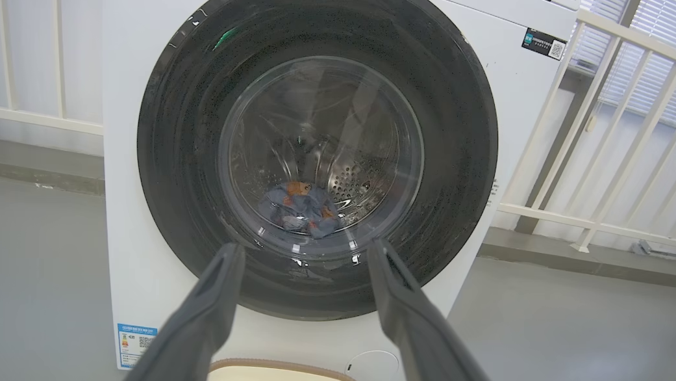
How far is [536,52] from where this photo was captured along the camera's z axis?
1.402 ft

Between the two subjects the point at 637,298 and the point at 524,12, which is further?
the point at 637,298

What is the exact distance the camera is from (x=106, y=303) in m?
0.64

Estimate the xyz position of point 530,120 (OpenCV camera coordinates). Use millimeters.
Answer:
(270, -98, 457)

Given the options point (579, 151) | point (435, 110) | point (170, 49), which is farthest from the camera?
point (579, 151)

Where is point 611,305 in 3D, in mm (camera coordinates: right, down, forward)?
(1004, 424, 1177)

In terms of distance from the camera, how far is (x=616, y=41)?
1094mm

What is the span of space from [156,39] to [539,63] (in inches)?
19.04

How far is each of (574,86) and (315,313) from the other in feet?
4.03

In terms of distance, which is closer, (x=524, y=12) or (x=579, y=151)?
(x=524, y=12)

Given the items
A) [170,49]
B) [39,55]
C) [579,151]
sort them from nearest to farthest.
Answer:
[170,49], [39,55], [579,151]

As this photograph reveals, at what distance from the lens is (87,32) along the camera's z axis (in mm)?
851

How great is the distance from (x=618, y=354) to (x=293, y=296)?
42.30 inches

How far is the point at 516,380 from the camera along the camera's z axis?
75.4 cm

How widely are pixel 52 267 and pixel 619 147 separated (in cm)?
185.7

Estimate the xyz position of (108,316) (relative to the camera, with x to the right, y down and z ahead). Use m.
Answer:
(-0.473, 0.261, 0.601)

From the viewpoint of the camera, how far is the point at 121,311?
0.46 m

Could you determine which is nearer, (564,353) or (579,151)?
(564,353)

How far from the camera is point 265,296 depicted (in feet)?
1.47

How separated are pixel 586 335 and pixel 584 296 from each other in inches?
11.39

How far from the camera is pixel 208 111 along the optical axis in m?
0.38

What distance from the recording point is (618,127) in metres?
1.19

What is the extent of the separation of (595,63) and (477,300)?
91.9 centimetres
